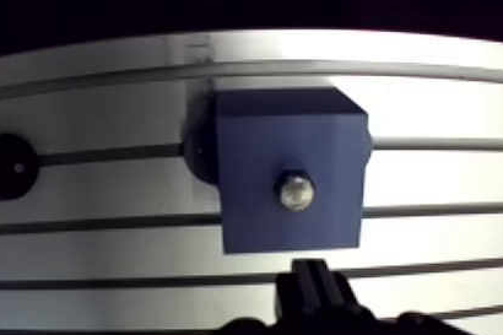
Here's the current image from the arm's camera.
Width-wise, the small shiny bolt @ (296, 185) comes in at 1.7 cm.
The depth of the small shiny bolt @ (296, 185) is 22.6 cm.
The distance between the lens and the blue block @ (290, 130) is 22.0 cm.
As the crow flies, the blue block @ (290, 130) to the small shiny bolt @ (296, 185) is 2.7 cm.
